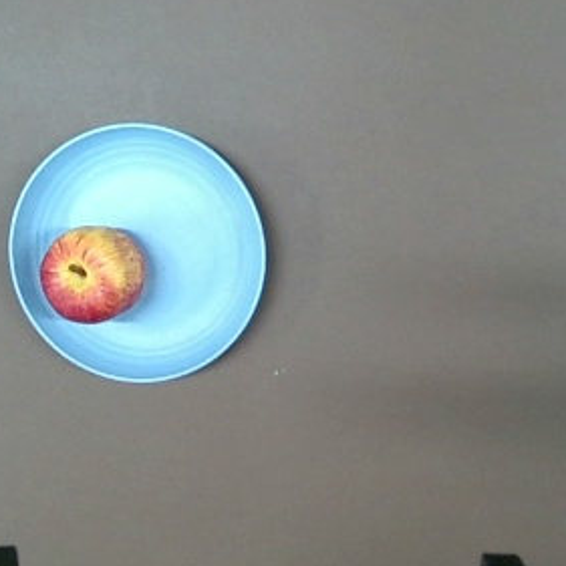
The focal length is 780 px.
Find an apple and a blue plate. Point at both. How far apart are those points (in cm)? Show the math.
Apple: pixel (95, 264), depth ≈ 56.2 cm
Blue plate: pixel (148, 182), depth ≈ 60.8 cm
Gap in the image plane ≈ 7.2 cm
Depth gap = 60.8 - 56.2 = 4.6 cm
Distance = √(gap in the image plane² + depth gap²) = √(7.2² + 4.6²) = 8.5 cm
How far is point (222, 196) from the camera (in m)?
0.603
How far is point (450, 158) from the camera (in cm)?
60.1
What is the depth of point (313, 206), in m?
0.611
